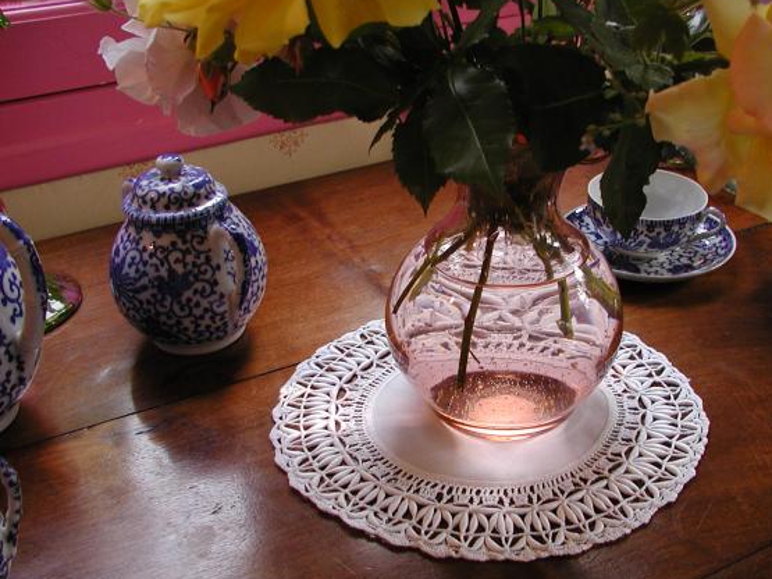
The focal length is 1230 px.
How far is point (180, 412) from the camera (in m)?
0.827
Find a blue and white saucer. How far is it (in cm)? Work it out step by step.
Position in the image: (662, 262)
Opposite edges: (565, 217), (728, 260)
Apparent size = √((728 − 565)² + (260 − 217)²) = 169 px
Actual size ≈ 13.5 cm
Depth = focal length × actual size ÷ apparent size = 1230 × 13.5 ÷ 169 = 98.3 cm
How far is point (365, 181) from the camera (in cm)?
117.7
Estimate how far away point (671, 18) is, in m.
0.566
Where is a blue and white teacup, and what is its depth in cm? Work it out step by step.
Position in the image: (661, 216)
Opposite edges: (594, 220), (721, 212)
Apparent size = √((721 − 594)² + (220 − 212)²) = 127 px
Actual size ≈ 10.2 cm
Depth = focal length × actual size ÷ apparent size = 1230 × 10.2 ÷ 127 = 98.8 cm
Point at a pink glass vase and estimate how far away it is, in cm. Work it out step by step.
Position in the image: (504, 311)
Opposite edges: (490, 436), (526, 157)
Apparent size = √((526 − 490)² + (436 − 157)²) = 281 px
Actual size ≈ 17.3 cm
Depth = focal length × actual size ÷ apparent size = 1230 × 17.3 ÷ 281 = 75.7 cm
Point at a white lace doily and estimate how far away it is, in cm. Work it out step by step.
Position in the image: (475, 476)
Opposite edges: (270, 439), (696, 464)
Apparent size = √((696 − 270)² + (464 − 439)²) = 427 px
Actual size ≈ 26.7 cm
Depth = focal length × actual size ÷ apparent size = 1230 × 26.7 ÷ 427 = 76.9 cm
